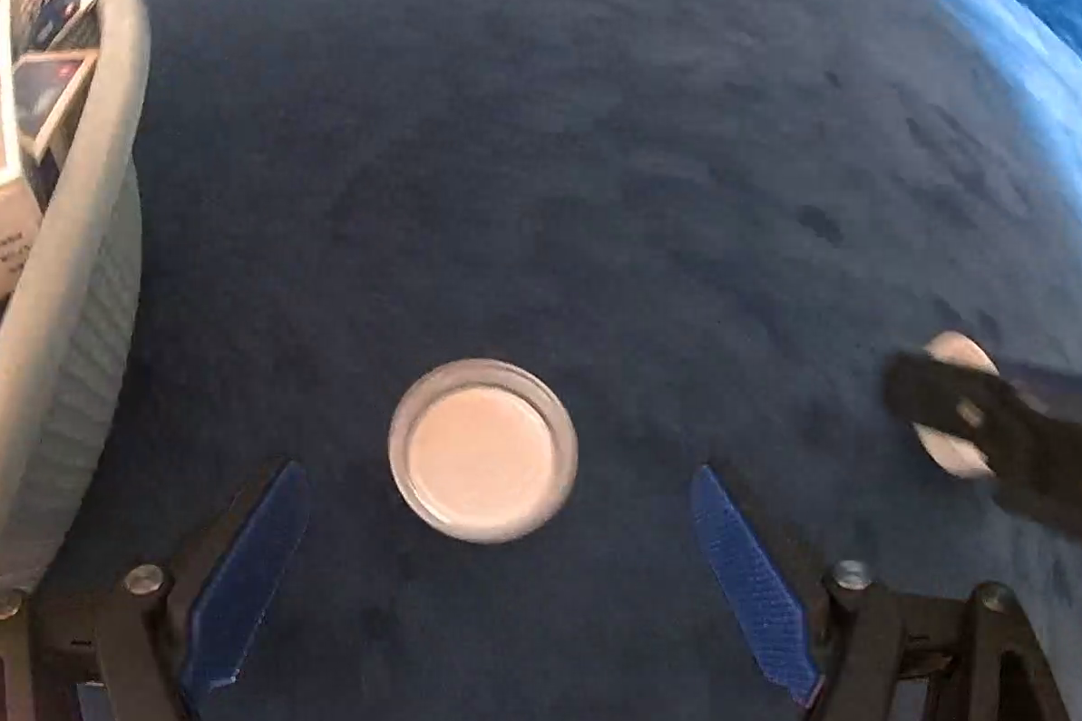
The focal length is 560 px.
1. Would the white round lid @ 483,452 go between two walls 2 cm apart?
No
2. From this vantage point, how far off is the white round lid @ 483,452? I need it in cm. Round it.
13 cm
